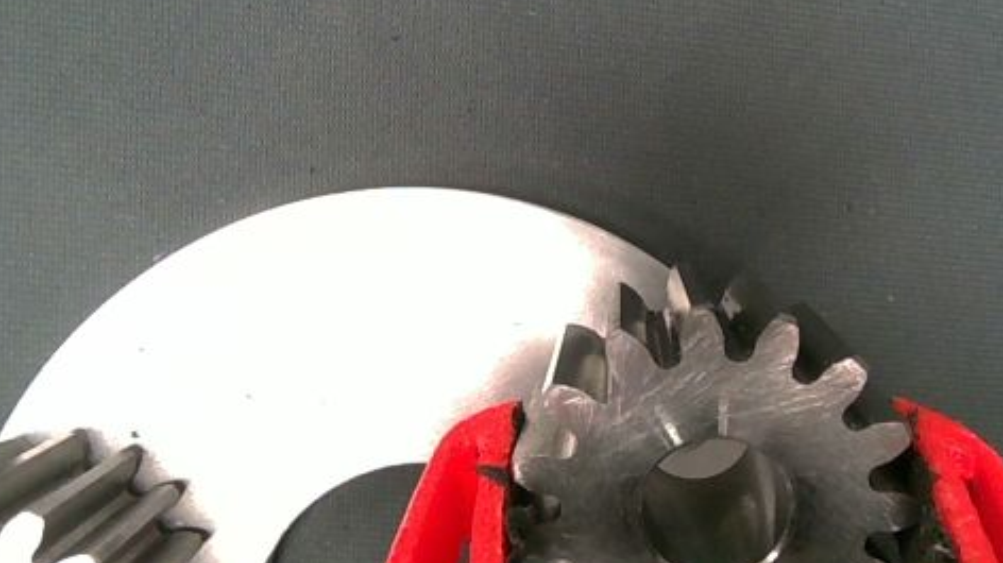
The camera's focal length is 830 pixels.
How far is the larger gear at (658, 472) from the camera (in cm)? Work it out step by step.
Real span ≈ 3.7 cm
Edge pixels: (527, 429), (870, 543)
Apparent span = √((870 − 527)² + (543 − 429)²) = 361 px
Depth = focal length × real span / apparent span = 830 × 3.7 / 361 = 8.5 cm
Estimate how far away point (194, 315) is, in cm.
12.8
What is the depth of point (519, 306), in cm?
13.4
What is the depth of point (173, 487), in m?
0.126
